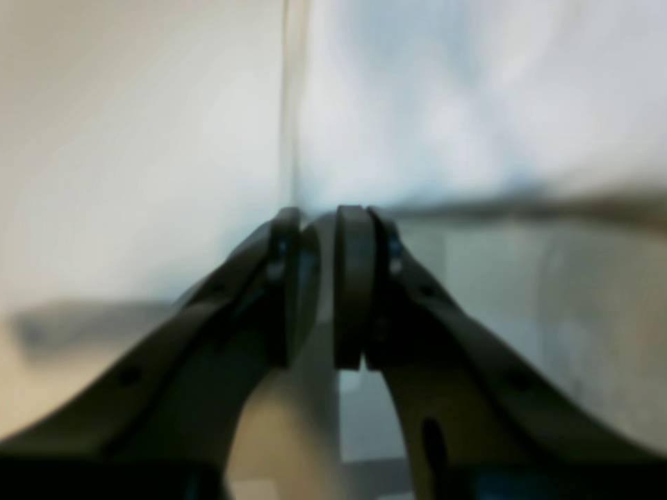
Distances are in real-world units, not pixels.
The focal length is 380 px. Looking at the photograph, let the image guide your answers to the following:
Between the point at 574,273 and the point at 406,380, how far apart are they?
0.113 m

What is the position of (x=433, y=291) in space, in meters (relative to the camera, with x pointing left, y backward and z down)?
(-0.022, -0.083, 0.009)

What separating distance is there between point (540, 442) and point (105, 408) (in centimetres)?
6.0

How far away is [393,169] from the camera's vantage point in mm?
143

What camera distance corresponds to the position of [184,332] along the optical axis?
0.228ft

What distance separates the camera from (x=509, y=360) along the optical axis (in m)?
0.064

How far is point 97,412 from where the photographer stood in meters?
0.053

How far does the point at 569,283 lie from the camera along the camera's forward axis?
0.514ft

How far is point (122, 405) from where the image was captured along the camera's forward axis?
0.177ft

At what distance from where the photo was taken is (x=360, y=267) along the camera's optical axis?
92mm

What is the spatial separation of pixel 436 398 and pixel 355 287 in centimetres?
3.1

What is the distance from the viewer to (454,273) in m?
0.143

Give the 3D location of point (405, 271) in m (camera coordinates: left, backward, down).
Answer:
(-0.017, -0.090, 0.005)

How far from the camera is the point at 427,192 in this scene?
14.5cm

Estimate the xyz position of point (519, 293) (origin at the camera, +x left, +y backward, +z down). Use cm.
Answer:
(-7.5, -15.2, 1.8)
